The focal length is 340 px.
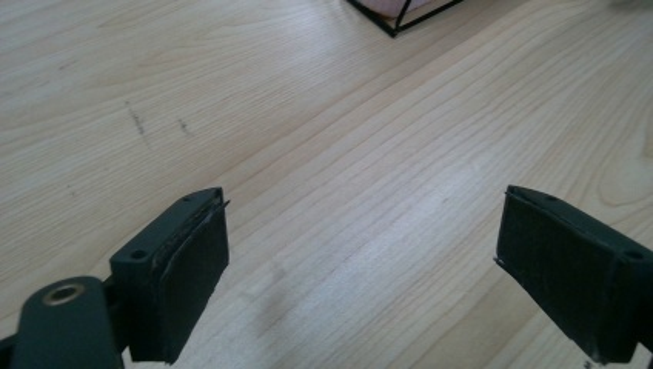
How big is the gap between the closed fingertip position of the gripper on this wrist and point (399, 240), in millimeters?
52

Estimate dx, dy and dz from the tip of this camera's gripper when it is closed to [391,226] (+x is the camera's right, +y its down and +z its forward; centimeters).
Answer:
(2.1, 1.3, 4.6)

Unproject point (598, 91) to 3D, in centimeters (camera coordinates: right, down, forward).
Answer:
(16.2, -5.6, 19.8)

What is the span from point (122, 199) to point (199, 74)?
90 mm

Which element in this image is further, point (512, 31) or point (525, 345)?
point (512, 31)

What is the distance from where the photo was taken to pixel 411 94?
0.652ft

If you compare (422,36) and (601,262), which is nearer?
(601,262)

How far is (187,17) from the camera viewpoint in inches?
9.27

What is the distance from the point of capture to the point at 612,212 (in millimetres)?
160

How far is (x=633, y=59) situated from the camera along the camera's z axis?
210 mm

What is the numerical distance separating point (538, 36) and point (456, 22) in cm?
5.4

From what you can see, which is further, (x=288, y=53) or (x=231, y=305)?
(x=288, y=53)

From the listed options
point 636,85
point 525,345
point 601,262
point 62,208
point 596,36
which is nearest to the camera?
point 601,262

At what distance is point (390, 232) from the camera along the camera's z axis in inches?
6.20

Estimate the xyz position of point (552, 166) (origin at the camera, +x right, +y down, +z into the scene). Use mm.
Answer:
(118, -9, 174)

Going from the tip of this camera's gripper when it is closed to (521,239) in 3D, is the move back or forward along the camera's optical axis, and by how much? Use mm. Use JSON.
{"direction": "back", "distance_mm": 23}

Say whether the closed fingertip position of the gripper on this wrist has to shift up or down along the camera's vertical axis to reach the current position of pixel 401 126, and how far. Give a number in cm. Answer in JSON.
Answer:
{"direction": "up", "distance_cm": 4.0}

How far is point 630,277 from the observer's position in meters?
0.062

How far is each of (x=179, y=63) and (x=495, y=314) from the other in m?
0.225

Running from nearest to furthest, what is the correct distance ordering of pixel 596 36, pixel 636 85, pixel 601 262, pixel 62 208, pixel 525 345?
pixel 601 262 → pixel 525 345 → pixel 62 208 → pixel 636 85 → pixel 596 36

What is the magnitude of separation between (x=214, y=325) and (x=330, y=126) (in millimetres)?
114

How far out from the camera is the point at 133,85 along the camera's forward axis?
205 millimetres

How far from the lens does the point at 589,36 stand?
8.73 inches

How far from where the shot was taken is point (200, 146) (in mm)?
182

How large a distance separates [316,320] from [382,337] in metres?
0.028

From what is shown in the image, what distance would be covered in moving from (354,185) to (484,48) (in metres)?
0.135

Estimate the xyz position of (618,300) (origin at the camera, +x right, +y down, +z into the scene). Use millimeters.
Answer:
(57, 23, 64)
